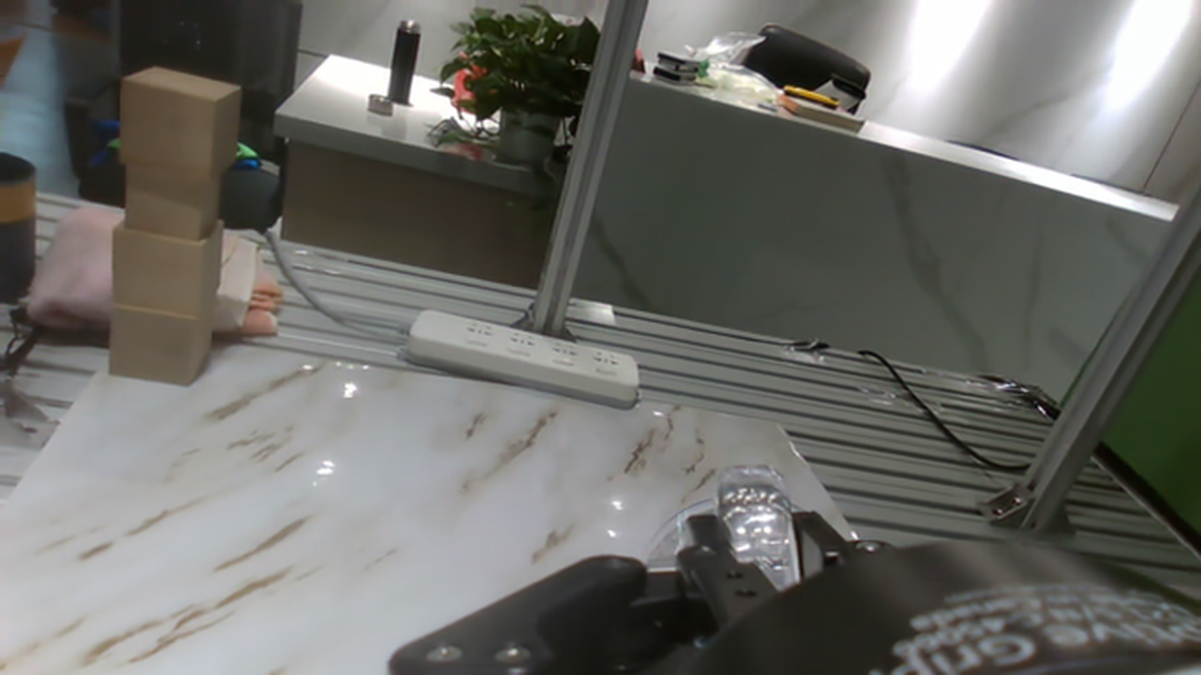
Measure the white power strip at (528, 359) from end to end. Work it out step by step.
True size ~ 22.1 cm
Edge pixels: (410, 334), (639, 384)
Size in the image = sqrt((639 - 410)**2 + (384 - 334)**2) = 234 px
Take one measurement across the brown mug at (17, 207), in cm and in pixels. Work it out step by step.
True size ~ 11.8 cm
Edge pixels: (17, 158), (17, 300)
Size in the image = 300 - 158 = 142 px
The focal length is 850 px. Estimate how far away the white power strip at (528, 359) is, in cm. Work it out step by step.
Distance from the camera = focal length * true size / size in the image = 850 * 22.1 / 234 = 80.3 cm
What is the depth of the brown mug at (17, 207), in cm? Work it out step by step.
Distance from the camera = focal length * true size / size in the image = 850 * 11.8 / 142 = 70.6 cm
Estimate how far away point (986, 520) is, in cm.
81.5
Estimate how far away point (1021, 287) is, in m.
2.125
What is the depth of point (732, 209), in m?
2.000
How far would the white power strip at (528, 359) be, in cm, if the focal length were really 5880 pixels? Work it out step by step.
Distance from the camera = focal length * true size / size in the image = 5880 * 22.1 / 234 = 555.3 cm
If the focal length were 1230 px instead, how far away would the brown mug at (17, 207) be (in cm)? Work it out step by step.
Distance from the camera = focal length * true size / size in the image = 1230 * 11.8 / 142 = 102.2 cm
